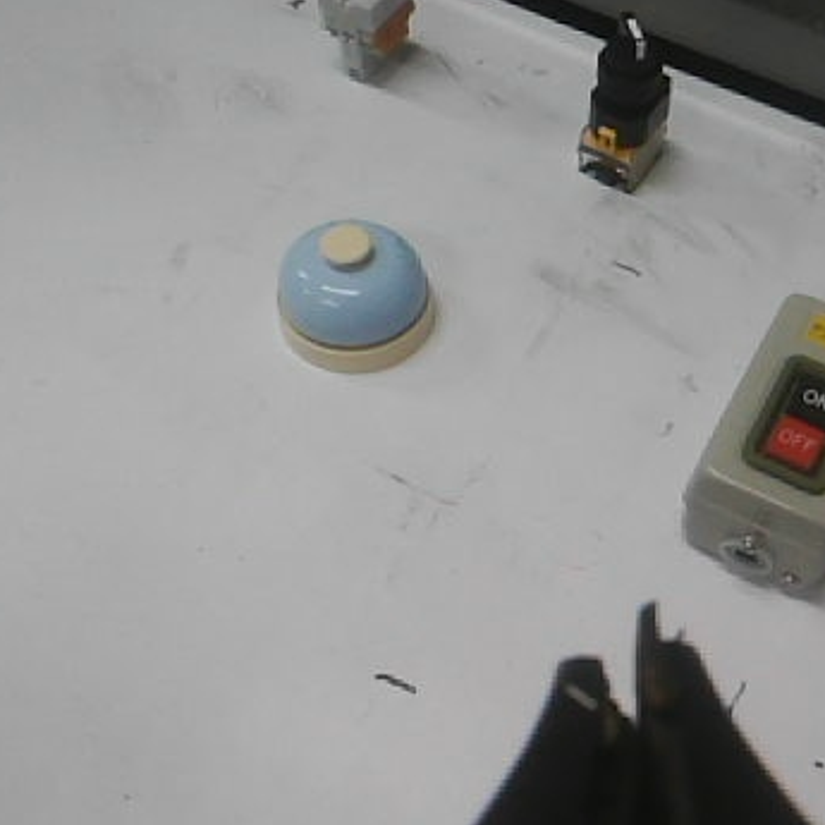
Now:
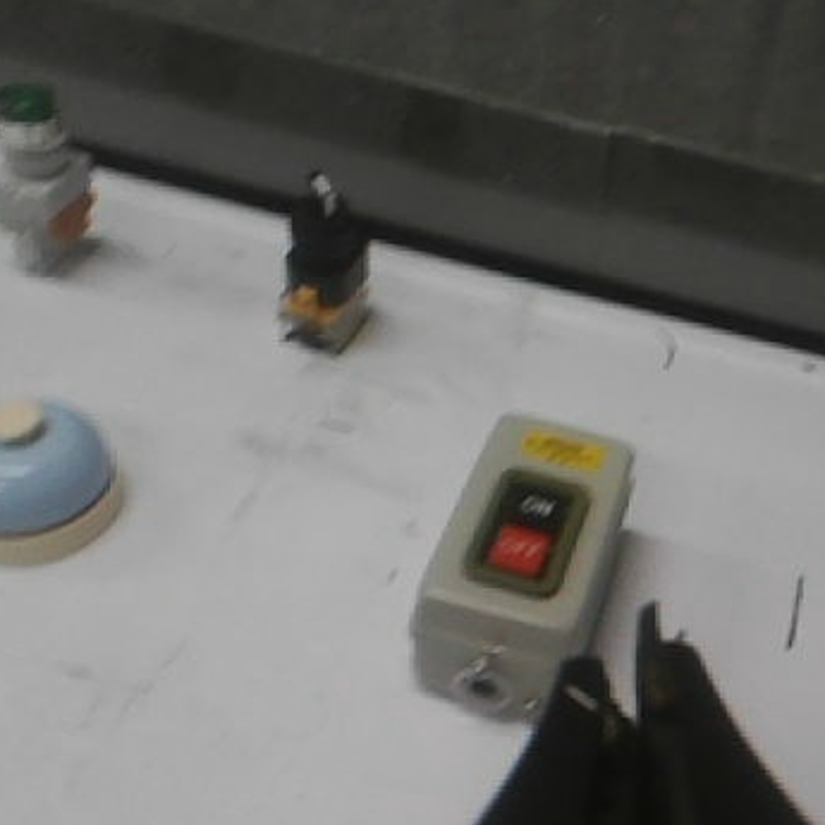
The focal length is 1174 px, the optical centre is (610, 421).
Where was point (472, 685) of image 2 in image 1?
[737, 552]
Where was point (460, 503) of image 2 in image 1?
[745, 381]
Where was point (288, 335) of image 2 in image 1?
[585, 167]
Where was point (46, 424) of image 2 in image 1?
[374, 252]
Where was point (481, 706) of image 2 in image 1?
[743, 569]
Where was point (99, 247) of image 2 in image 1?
[415, 53]
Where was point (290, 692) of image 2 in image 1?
[570, 528]
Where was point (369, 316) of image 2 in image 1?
[663, 152]
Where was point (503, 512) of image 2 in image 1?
[784, 401]
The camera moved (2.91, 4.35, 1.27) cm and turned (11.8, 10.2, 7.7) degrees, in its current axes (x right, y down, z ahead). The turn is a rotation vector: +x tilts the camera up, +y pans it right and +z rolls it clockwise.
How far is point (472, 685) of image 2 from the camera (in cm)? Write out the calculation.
Match in image 1: (737, 552)
Lens distortion: small
With the camera's turn undone = (737, 552) rotated by (-11.8, -10.2, -7.7) degrees = (562, 800)
Disparity in y = 800 - 685 = 115 px
Pixels from centre = 800 - 421 = 379 px
Depth = (focal length · move down - pixels from centre · move ahead) / disparity = (1174 · 4.35 - 379 · 1.27) / 115 = (5106.9 - 481.33) / 115 = 4625.57 / 115 = 40.2 cm
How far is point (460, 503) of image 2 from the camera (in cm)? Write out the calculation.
Match in image 1: (745, 381)
Lens distortion: small
With the camera's turn undone = (745, 381) rotated by (-11.8, -10.2, -7.7) degrees = (545, 621)
Disparity in y = 621 - 503 = 118 px
Pixels from centre = 621 - 421 = 200 px
Depth = (focal length · move down - pixels from centre · move ahead) / disparity = (1174 · 4.35 - 200 · 1.27) / 118 = (5106.9 - 254) / 118 = 4852.9 / 118 = 41.1 cm
